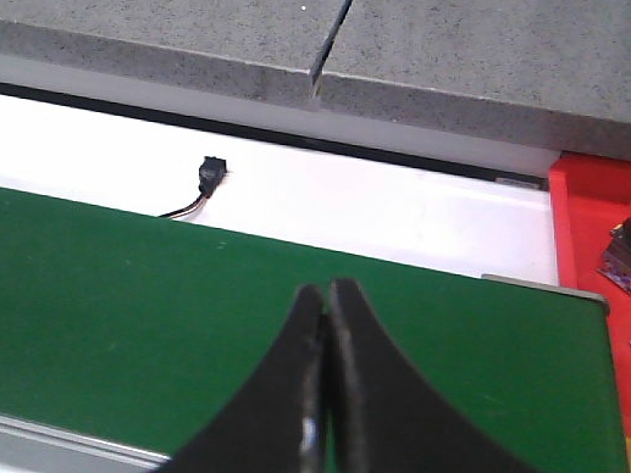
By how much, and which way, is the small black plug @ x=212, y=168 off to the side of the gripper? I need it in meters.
left by 0.103 m

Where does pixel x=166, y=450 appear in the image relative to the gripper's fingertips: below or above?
below

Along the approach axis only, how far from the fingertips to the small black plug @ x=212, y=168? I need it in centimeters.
40.2 cm

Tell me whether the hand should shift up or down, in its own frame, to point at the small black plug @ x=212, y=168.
down

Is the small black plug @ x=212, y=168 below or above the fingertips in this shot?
above

